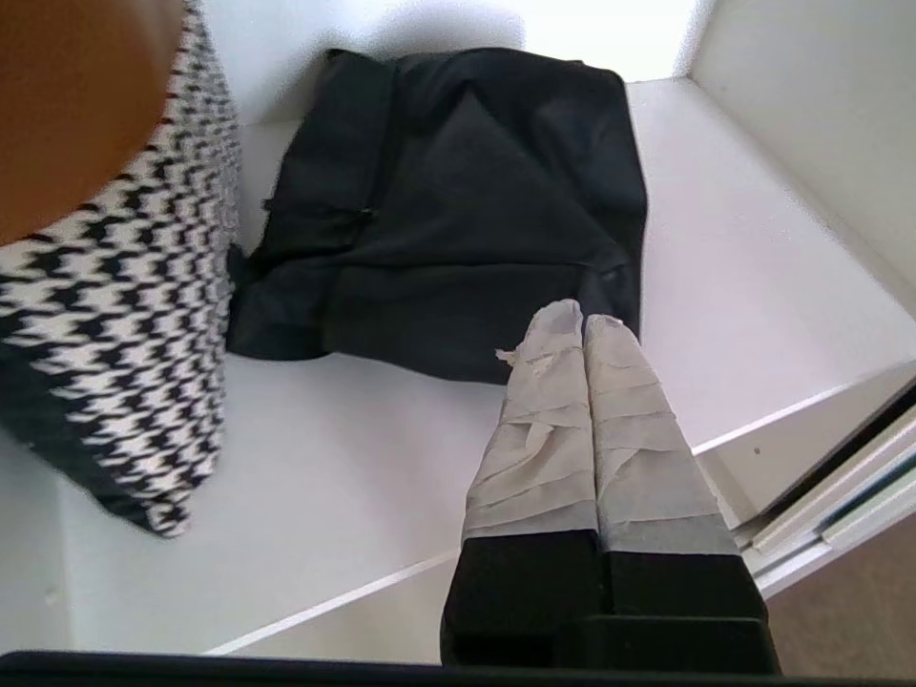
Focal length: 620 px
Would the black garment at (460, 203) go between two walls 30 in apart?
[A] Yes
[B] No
A
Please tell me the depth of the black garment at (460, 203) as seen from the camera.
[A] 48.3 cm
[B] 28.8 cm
A
